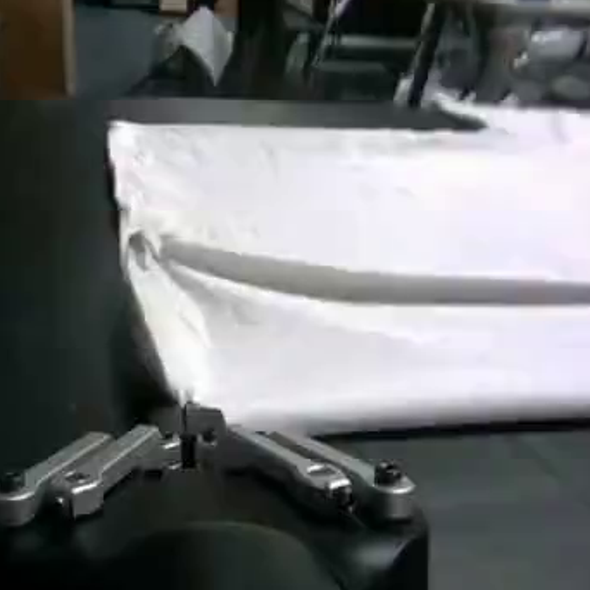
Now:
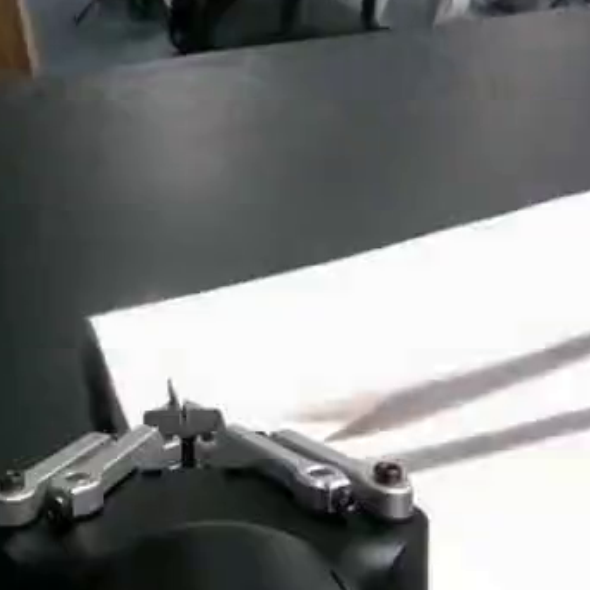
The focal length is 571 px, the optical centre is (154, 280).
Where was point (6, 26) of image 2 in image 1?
[53, 66]
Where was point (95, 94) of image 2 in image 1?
[118, 114]
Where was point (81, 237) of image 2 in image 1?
[69, 228]
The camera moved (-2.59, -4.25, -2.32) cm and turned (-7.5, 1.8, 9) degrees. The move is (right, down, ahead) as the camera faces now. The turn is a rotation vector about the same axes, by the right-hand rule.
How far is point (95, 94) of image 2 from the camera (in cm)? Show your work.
Same point in image 1: (118, 114)
Lens distortion: small
With the camera's turn undone = (118, 114) rotated by (7.5, -1.8, -9) degrees = (65, 39)
Shift in y = 39 − 94 = -55 px
Pixels from centre = 39 − 280 = -241 px
Depth = (focal length × move down − pixels from centre × move ahead) / shift = (571 × (-4.25) − (-241) × (-2.32)) / (-55) = (-2426.75 − 559.12) / (-55) = -2985.87 / (-55) = 54.3 cm
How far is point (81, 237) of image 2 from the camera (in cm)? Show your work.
Same point in image 1: (69, 228)
Lens distortion: small
With the camera's turn undone = (69, 228) rotated by (7.5, -1.8, -9) degrees = (36, 167)
Shift in y = 167 − 237 = -70 px
Pixels from centre = 167 − 280 = -113 px
Depth = (focal length × move down − pixels from centre × move ahead) / shift = (571 × (-4.25) − (-113) × (-2.32)) / (-70) = (-2426.75 − 262.16) / (-70) = -2688.91 / (-70) = 38.4 cm
